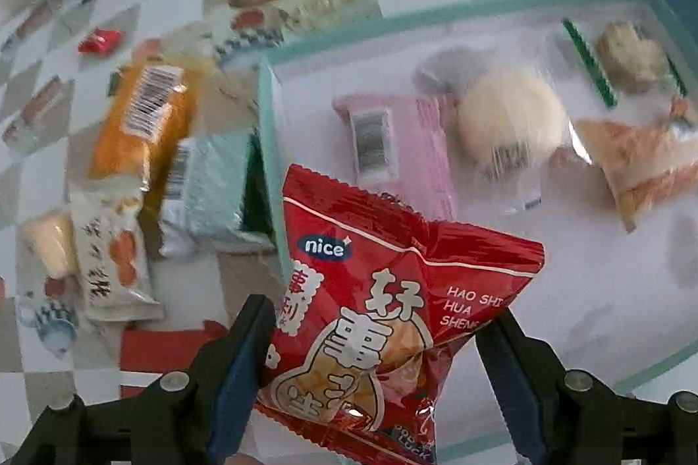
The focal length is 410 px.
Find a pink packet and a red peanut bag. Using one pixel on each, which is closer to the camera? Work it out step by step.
Pink packet: pixel (407, 141), depth ≈ 18.6 cm
Red peanut bag: pixel (392, 327), depth ≈ 8.9 cm
Compare the depths: 8.9 < 18.6
Answer: red peanut bag
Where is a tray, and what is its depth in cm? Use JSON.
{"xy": [439, 16], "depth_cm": 23.0}
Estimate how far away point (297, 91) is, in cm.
24.3
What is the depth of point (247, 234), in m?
0.199
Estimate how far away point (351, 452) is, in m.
0.090
